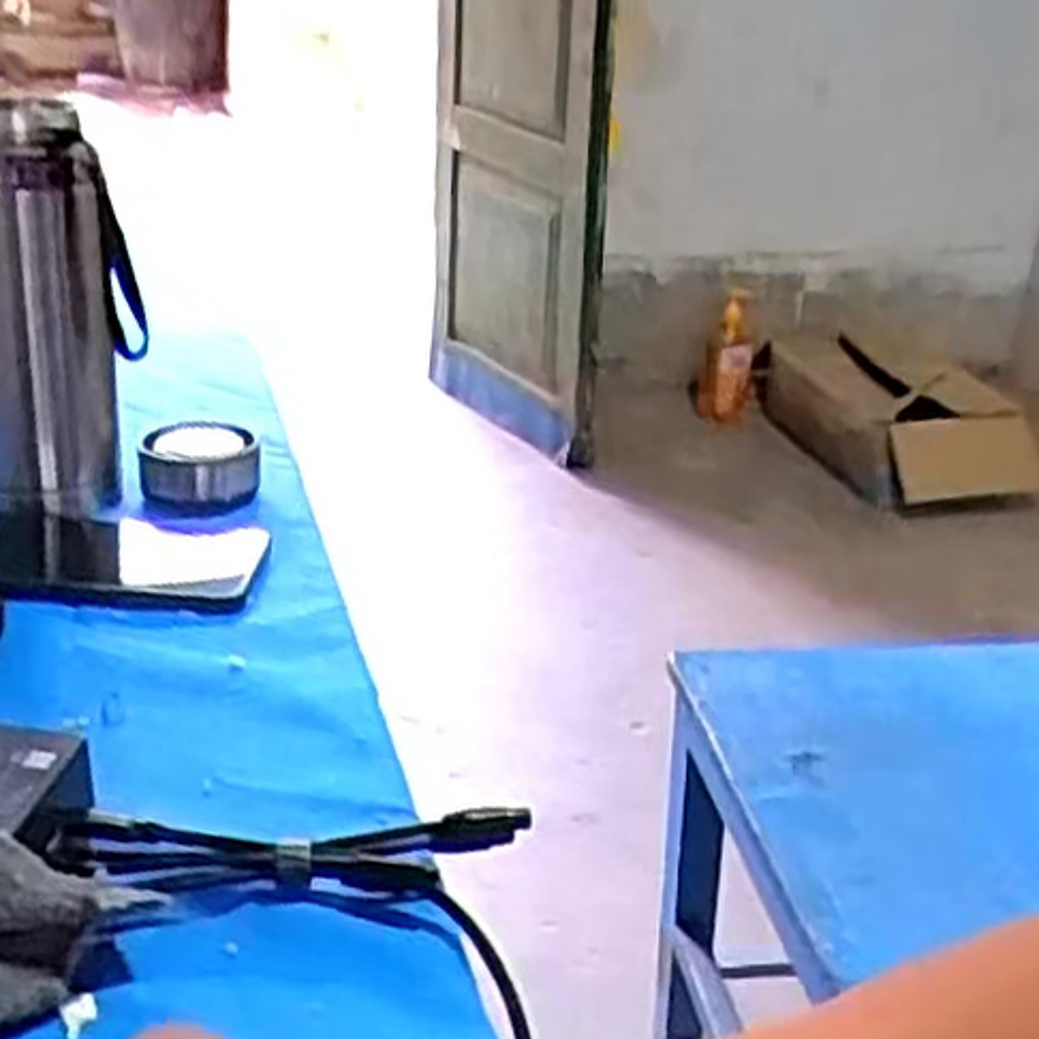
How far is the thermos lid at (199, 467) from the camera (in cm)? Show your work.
Opposite edges: (138, 467), (261, 467)
Real span ~ 7.0 cm
Apparent span = 261 - 138 = 123 px
Focal length ~ 1420 px
Depth = focal length * real span / apparent span = 1420 * 7.0 / 123 = 80.8 cm
